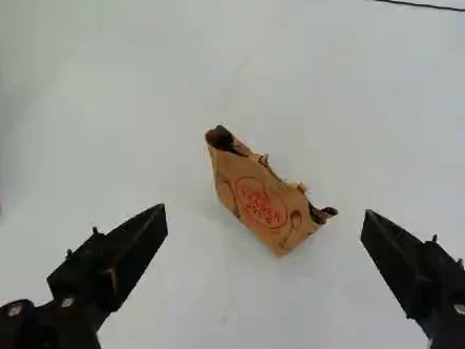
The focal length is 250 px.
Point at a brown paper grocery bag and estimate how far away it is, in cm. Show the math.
Pixel: (273, 207)
Opposite edges: (211, 158), (309, 235)
Apparent span = sqrt((309 - 211)^2 + (235 - 158)^2) = 125 px
Real span ≈ 31.3 cm
Depth = focal length * real span / apparent span = 250 * 31.3 / 125 = 62.6 cm
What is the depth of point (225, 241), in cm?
85.7
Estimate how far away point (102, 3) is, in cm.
121.4
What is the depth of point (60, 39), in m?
1.13
